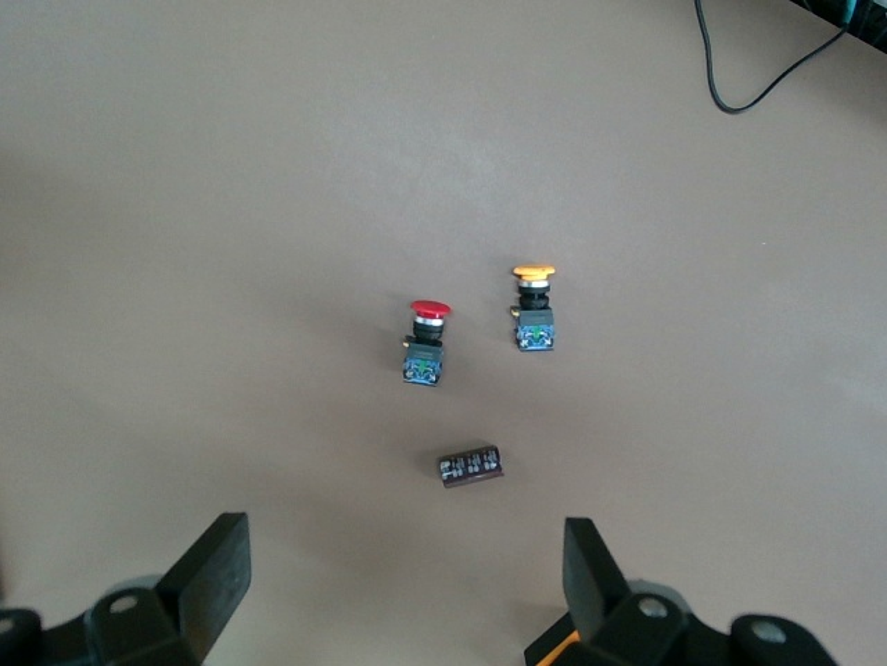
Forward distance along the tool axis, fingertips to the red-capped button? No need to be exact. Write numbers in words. thirty-five centimetres
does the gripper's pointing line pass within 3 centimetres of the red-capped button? no
